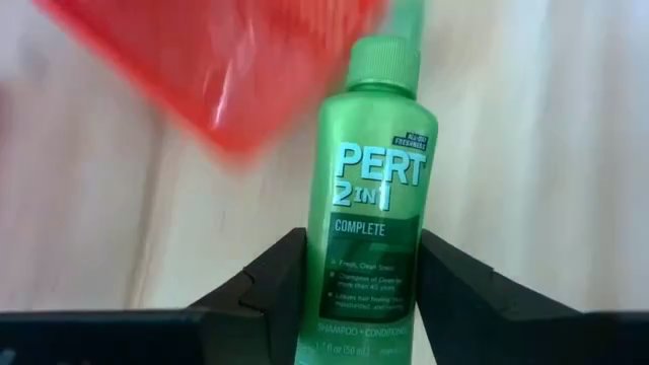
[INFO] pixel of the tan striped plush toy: Tan striped plush toy not visible.
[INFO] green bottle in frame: Yes.
